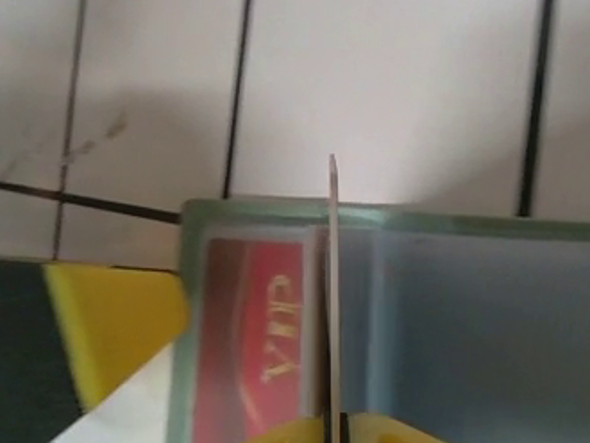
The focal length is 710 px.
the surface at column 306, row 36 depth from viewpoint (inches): 8
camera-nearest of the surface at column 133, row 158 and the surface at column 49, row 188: surface at column 133, row 158
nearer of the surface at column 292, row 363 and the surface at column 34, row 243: surface at column 292, row 363
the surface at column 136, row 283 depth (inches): 7
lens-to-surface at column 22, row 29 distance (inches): 13
